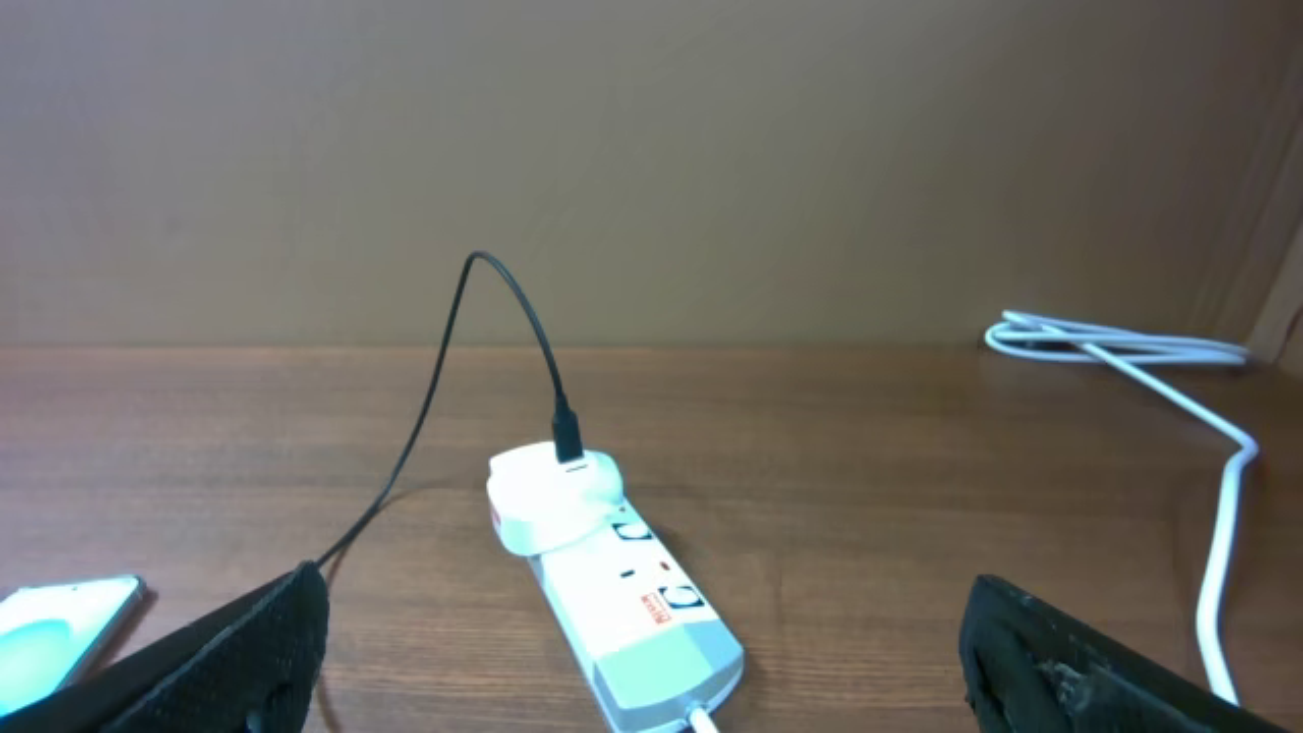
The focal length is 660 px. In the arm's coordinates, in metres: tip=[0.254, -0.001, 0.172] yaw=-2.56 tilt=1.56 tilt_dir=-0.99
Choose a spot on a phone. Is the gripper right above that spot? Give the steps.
Phone: at (62, 619)
Spot straight below the gripper: below the picture
Gap right in the picture: about -0.295 m
Gap up in the picture: about 0.168 m
Picture right, in the arm's axes = (cos(yaw), sin(yaw)) = (cos(-2.56), sin(-2.56)) = (-0.836, -0.549)
Picture up, in the arm's axes = (-sin(yaw), cos(yaw)) = (0.549, -0.836)
Move = gap right * picture right + gap up * picture up = -0.295 * (-0.836, -0.549) + 0.168 * (0.549, -0.836) = (0.339, 0.022) m
Target = tip + move = (0.254, -0.001) + (0.339, 0.022) = (0.593, 0.021) m
Length of the move = sqrt(0.339^2 + 0.022^2) = 0.340 m
Lined up (within 0.02 m)? 0.340 >= 0.02, so no
